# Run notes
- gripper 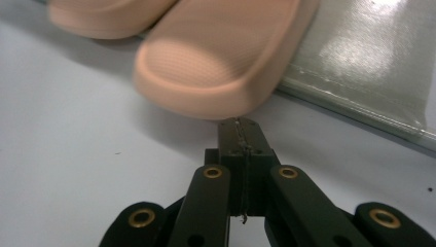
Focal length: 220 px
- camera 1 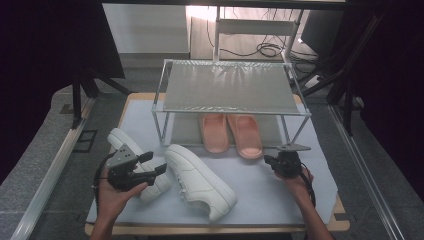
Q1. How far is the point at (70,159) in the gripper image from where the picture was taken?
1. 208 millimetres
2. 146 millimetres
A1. 2.

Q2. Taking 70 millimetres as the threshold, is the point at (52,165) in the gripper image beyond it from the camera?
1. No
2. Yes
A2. 2.

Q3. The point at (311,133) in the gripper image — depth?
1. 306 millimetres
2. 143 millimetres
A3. 2.

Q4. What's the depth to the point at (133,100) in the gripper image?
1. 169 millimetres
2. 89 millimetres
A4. 1.

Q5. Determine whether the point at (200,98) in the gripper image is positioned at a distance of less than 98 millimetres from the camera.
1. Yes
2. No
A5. 2.

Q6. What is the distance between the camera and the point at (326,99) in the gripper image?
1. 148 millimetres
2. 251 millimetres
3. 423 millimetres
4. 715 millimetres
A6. 1.

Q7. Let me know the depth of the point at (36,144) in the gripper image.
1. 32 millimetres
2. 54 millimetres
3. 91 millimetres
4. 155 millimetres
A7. 4.

